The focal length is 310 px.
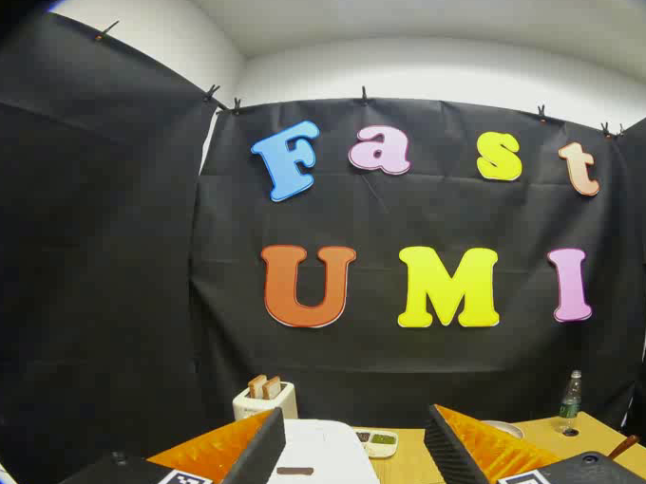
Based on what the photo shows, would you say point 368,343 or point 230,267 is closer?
point 368,343

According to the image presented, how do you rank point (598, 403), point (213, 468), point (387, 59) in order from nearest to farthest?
point (213, 468), point (598, 403), point (387, 59)

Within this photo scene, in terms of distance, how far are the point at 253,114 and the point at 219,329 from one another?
96.5 centimetres

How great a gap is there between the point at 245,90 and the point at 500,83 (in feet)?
4.484

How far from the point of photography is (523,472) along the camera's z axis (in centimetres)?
5.2

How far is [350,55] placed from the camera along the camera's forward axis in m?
1.446

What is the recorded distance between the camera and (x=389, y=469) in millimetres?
482

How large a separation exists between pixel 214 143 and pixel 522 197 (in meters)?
1.184

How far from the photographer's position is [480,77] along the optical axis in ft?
3.633

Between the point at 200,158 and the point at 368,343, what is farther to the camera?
the point at 200,158

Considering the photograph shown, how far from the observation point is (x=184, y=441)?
75.7 cm

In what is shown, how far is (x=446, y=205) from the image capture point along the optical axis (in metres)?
0.932

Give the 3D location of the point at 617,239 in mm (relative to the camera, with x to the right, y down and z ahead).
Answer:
(1003, -57, 680)

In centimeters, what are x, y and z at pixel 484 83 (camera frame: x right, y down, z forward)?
(69.8, -88.4, 109.0)

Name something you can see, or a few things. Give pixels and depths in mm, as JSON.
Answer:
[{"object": "small compartment dish", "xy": [378, 442], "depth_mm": 633}]

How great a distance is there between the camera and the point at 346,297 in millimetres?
919

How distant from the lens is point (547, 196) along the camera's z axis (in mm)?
833

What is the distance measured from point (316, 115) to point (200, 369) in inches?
45.40
